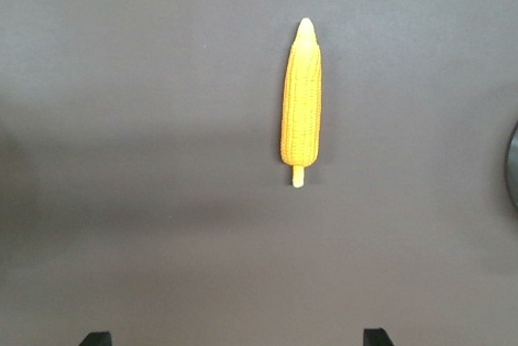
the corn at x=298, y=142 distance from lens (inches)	21
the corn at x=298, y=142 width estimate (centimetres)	5
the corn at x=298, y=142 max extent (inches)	8
